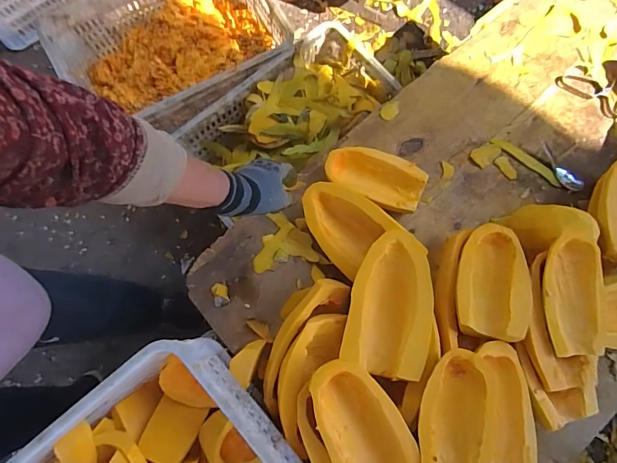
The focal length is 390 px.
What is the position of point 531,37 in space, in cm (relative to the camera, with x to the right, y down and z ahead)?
(47.7, -41.4, 82.5)

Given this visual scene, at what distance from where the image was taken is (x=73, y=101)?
28.3 cm

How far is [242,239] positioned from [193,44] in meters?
0.61

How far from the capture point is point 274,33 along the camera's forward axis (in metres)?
1.05

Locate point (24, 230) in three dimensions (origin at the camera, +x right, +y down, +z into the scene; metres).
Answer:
(-0.766, -0.003, 1.100)

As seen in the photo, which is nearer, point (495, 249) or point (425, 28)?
point (495, 249)

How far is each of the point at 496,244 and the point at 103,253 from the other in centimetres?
98.0

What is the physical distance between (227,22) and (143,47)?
0.768 feet

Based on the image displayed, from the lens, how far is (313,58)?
3.289 ft

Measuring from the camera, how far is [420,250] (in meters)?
0.63

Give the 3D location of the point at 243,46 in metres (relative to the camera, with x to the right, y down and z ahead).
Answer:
(-0.174, -0.499, 1.072)

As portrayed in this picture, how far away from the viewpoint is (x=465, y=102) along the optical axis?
2.654 feet

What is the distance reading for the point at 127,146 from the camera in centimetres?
32.5

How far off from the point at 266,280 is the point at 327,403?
0.25 m

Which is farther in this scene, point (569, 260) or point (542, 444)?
point (542, 444)

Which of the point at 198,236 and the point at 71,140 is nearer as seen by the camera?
the point at 71,140

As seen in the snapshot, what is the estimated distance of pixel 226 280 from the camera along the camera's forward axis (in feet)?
2.42

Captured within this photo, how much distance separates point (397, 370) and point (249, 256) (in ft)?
1.08

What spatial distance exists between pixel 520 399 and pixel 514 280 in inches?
7.32

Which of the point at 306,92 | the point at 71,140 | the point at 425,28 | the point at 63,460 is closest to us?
the point at 71,140

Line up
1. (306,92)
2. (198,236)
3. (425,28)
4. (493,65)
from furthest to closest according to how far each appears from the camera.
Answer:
(425,28) > (198,236) > (306,92) > (493,65)

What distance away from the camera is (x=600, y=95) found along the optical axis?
2.593ft

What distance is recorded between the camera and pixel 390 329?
61.8 centimetres
